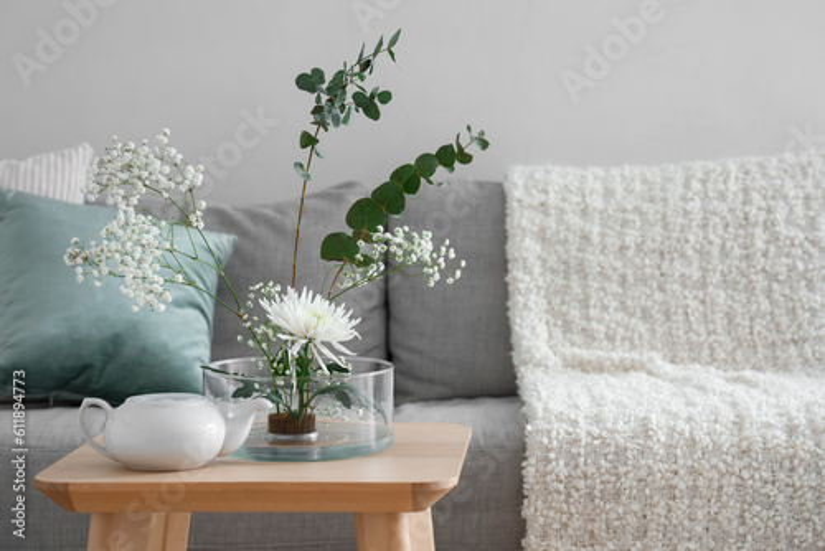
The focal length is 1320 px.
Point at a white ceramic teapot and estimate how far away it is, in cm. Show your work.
Position in the image: (172, 429)
Edge pixels: (83, 434), (271, 406)
Span in the image = √((271 − 83)² + (434 − 406)²) = 190 px
Actual span ≈ 19.0 cm
Distance from the camera = focal length × actual span ÷ span in the image = 1320 × 19.0 ÷ 190 = 132.0 cm
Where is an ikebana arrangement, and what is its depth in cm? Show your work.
Position in the image: (271, 306)
Edge pixels: (66, 263), (446, 243)
Span in the image = √((446 − 66)² + (263 − 243)²) = 381 px
Actual span ≈ 41.0 cm
Distance from the camera = focal length × actual span ÷ span in the image = 1320 × 41.0 ÷ 381 = 142.0 cm
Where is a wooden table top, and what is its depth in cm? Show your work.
Position in the image: (269, 482)
Edge pixels: (38, 489), (461, 469)
Span in the image = √((461 − 38)² + (489 − 469)²) = 423 px
Actual span ≈ 41.4 cm
Distance from the camera = focal length × actual span ÷ span in the image = 1320 × 41.4 ÷ 423 = 129.2 cm
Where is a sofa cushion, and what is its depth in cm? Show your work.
Position in the image: (457, 310)
Edge pixels: (446, 398), (464, 182)
Span in the image = √((464 − 446)² + (398 − 182)²) = 217 px
Actual span ≈ 36.2 cm
Distance from the camera = focal length × actual span ÷ span in the image = 1320 × 36.2 ÷ 217 = 220.2 cm
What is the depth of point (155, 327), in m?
1.98
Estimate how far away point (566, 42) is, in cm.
251.8
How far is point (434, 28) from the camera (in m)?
2.54
